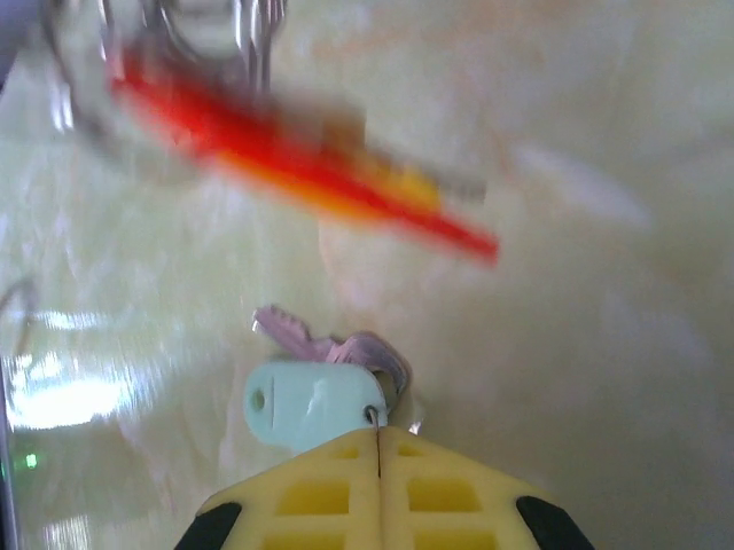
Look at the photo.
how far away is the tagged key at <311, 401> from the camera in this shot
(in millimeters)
It's about 113 millimeters away.

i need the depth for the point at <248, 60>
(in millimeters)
I'd say 149 millimeters.

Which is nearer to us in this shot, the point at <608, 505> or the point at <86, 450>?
That would be the point at <608, 505>.

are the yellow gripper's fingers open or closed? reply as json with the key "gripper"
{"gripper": "closed"}

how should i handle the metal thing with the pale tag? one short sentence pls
pinch it gently by its plastic tag and lift it slowly so it doesn't slip out.

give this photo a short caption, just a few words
yellow gripper over a tagged key

